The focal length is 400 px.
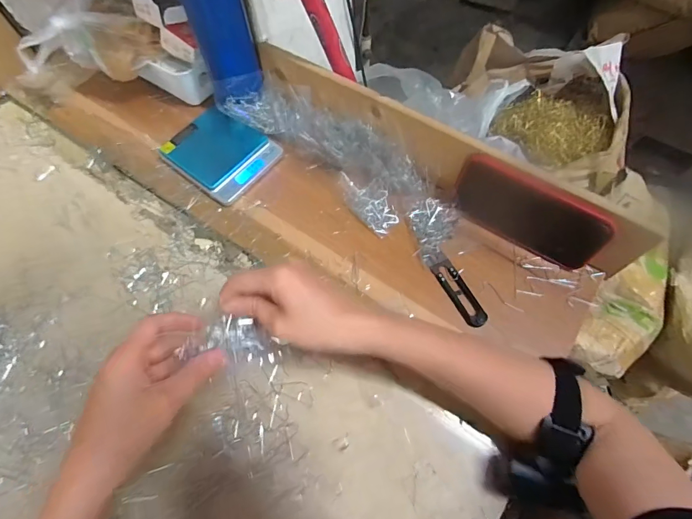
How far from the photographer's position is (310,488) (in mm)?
347

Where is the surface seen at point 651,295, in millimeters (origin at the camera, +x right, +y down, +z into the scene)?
(446, 53, 578)

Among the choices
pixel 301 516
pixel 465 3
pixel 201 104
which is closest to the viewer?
pixel 301 516

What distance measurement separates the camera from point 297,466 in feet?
1.162

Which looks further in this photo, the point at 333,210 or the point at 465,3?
the point at 465,3

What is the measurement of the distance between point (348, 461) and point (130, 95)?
1.800 ft

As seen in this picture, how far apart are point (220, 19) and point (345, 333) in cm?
36.1

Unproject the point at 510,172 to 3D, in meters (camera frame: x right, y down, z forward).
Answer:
(0.171, -0.090, 0.412)

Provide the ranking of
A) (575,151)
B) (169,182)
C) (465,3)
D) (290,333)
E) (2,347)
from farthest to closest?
1. (465,3)
2. (575,151)
3. (169,182)
4. (2,347)
5. (290,333)

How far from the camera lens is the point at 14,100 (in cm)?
56.4

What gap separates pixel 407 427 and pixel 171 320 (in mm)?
227

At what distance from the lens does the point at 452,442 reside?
14.19 inches

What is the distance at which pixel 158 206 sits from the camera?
47.9 cm

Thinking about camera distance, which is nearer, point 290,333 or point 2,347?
point 290,333

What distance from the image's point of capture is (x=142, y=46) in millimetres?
490

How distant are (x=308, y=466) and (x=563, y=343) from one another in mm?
276

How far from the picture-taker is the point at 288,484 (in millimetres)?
348

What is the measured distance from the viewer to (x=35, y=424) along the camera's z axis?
38.1cm

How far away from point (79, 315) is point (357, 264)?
0.995 ft

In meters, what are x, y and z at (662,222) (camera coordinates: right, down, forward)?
(0.468, -0.055, 0.587)

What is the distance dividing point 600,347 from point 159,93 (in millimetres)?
714

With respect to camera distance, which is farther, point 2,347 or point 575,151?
point 575,151

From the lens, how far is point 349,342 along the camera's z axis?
31.2 centimetres
